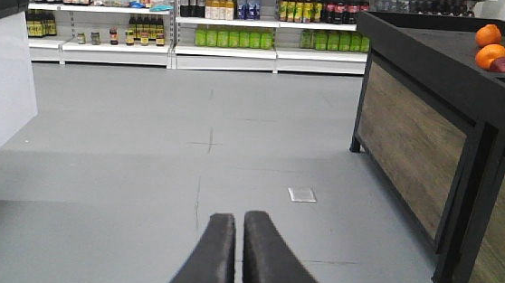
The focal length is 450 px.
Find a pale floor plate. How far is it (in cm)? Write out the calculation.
Pixel: (302, 195)
Endpoints: (288, 194), (314, 196)
Size in the image = √((314 − 288)² + (196 − 194)²) = 26 px
Physical size ≈ 11.5 cm
Depth = focal length × physical size / size in the image = 450 × 11.5 / 26 = 199.0 cm
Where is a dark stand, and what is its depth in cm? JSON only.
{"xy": [404, 157], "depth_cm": 183.1}
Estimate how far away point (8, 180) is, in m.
2.062
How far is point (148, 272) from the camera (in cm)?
153.6
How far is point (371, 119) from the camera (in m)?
2.235
